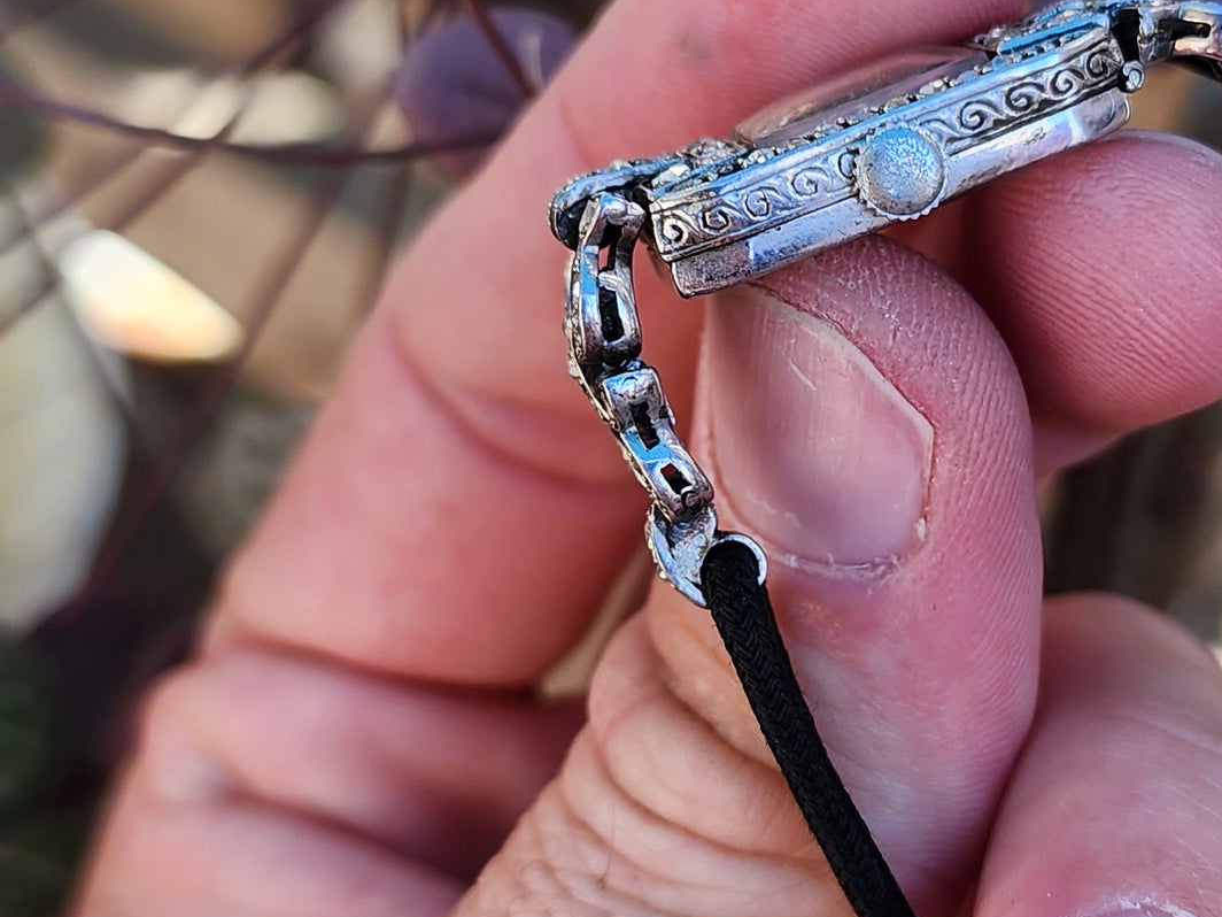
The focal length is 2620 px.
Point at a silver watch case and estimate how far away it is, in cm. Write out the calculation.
Position in the image: (875, 151)
Edges: (570, 244), (1131, 59)
Apparent span = sqrt((1131 - 570)^2 + (244 - 59)^2) = 591 px
Actual span: about 3.1 cm
Depth = focal length * actual span / apparent span = 2620 * 3.1 / 591 = 13.7 cm
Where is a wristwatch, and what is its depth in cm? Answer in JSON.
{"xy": [914, 176], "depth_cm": 13.8}
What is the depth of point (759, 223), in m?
0.139
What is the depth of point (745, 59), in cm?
15.9
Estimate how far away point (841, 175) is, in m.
0.138
